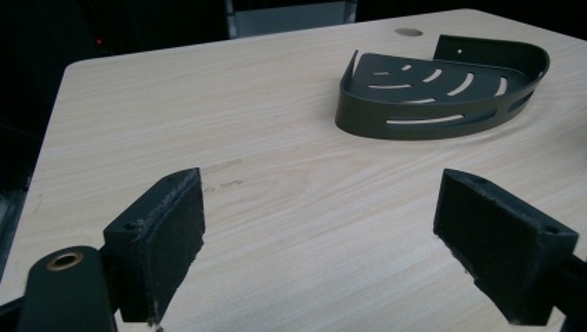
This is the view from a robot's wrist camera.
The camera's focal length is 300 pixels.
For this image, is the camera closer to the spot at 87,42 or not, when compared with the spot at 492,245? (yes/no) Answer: no
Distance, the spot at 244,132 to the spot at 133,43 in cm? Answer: 110.1 cm
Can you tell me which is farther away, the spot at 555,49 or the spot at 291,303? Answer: the spot at 555,49
